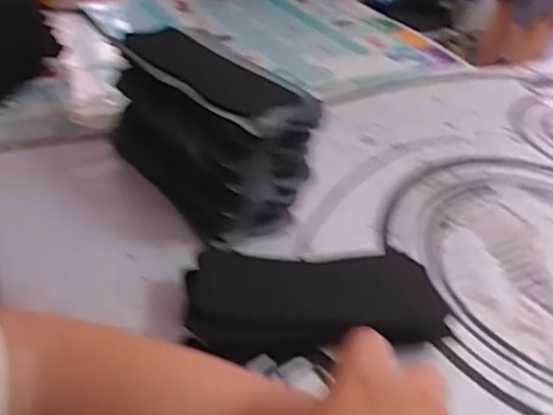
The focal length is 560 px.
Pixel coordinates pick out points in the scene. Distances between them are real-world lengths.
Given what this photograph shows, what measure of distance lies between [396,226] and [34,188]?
0.389m

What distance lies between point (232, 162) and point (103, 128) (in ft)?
0.950

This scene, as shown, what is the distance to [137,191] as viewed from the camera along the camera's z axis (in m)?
0.605

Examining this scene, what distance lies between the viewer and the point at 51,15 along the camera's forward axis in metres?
0.980

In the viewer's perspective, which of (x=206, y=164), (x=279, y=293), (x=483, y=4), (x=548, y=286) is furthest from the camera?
(x=483, y=4)

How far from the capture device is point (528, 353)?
0.492 meters

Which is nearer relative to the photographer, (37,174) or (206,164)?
(206,164)

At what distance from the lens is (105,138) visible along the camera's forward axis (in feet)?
2.245

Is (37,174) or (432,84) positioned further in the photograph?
(432,84)

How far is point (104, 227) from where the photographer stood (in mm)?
571

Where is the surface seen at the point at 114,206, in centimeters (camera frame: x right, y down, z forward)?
(-17.3, -0.1, 59.1)

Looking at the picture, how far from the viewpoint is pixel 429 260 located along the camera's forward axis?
555mm

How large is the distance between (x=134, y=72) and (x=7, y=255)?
0.237 meters

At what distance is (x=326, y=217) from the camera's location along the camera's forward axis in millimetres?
595

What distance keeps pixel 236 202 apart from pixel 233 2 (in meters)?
0.696

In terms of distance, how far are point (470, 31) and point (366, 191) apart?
192.2 centimetres

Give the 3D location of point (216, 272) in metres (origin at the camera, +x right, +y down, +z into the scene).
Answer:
(-0.049, 0.053, 0.458)

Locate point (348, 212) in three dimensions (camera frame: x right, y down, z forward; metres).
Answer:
(0.077, 0.005, 0.606)

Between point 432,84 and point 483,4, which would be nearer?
point 432,84

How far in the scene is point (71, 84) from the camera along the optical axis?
0.787 meters

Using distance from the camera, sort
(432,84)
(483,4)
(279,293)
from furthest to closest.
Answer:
(483,4) > (432,84) > (279,293)

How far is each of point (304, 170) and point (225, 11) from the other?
604mm

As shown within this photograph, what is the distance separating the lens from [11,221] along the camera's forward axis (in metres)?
0.590
